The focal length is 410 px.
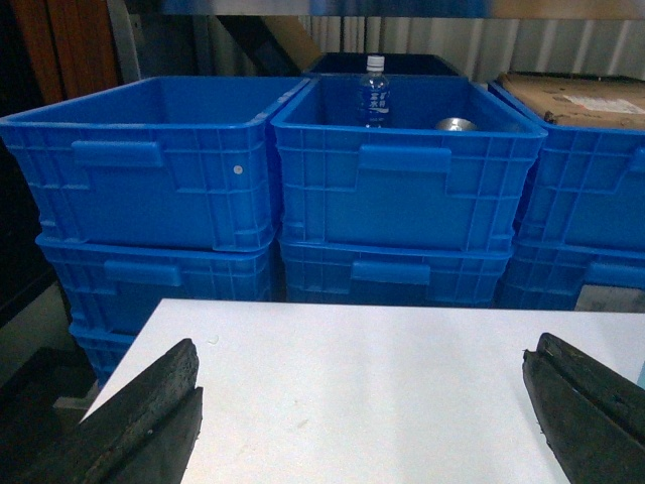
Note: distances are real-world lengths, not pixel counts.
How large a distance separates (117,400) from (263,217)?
1.482 feet

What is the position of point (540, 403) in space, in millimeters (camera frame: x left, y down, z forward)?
(-53, 38, 103)

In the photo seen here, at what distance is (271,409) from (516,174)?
37.6cm

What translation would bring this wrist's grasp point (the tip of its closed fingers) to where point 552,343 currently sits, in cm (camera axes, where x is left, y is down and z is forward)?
(-4.1, -0.2, -0.8)

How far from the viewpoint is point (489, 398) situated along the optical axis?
399 millimetres

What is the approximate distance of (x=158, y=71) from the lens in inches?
37.50

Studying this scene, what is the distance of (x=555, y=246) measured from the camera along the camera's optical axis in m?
0.548

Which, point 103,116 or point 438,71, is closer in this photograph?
point 103,116

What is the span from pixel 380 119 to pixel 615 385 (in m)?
0.749

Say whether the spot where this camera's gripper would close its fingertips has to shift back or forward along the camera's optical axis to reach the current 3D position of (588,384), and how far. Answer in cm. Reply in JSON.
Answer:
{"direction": "back", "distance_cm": 2.0}

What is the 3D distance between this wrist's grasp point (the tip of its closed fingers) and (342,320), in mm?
399

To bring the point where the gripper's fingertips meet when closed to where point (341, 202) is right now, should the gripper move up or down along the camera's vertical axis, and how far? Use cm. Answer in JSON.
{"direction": "up", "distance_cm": 8.6}

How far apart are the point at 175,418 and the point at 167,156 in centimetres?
42.7

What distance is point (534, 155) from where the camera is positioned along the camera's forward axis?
46.5cm

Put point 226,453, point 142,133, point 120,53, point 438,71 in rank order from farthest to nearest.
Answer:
point 438,71 → point 120,53 → point 142,133 → point 226,453

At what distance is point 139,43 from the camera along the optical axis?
755 millimetres

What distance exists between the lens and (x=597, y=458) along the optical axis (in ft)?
0.263

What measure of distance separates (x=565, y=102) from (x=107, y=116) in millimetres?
723

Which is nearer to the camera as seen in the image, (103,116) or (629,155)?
(629,155)

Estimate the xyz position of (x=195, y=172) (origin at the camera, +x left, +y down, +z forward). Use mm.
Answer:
(157, -92, 470)

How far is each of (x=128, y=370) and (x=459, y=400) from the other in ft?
1.110

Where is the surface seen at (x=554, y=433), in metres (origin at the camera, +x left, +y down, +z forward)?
(-0.053, 0.043, 0.095)

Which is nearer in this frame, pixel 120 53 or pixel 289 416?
pixel 289 416

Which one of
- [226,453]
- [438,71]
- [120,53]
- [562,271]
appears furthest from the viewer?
[438,71]

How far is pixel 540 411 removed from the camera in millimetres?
105

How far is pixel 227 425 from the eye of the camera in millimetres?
371

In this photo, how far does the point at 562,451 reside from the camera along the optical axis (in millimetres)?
93
